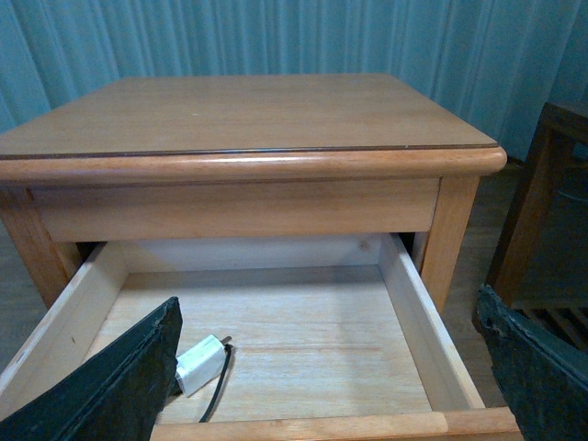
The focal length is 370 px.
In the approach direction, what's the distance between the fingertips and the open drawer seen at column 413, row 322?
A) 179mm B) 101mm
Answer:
A) 179mm
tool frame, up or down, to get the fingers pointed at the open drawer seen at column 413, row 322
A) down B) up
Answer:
A) down
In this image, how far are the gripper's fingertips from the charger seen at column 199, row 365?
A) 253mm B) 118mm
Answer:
A) 253mm
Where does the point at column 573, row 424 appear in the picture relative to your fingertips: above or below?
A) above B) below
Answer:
B) below
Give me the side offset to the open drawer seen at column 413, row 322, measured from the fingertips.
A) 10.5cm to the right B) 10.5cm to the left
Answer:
A) 10.5cm to the right
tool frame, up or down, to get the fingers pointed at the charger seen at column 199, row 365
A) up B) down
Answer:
B) down
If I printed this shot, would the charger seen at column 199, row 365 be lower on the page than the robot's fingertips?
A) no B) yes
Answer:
B) yes
